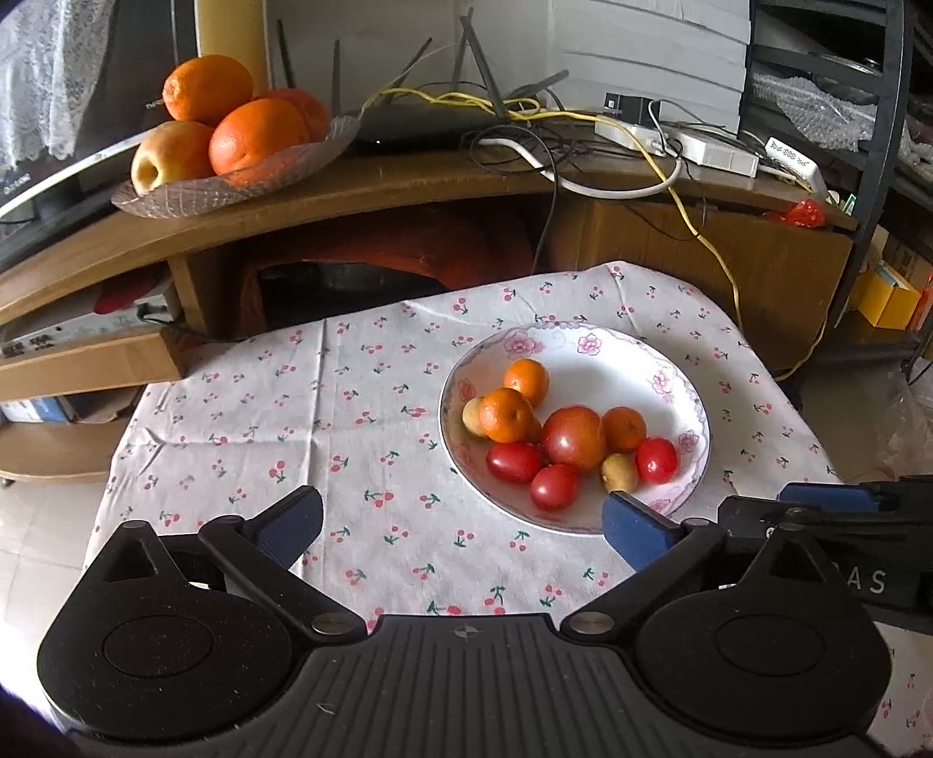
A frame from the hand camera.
### Please state where the router is relative to the camera as three numbers (x, y, z) in cm, using axes x forward, y left, z up.
40.6, 3.5, 28.8

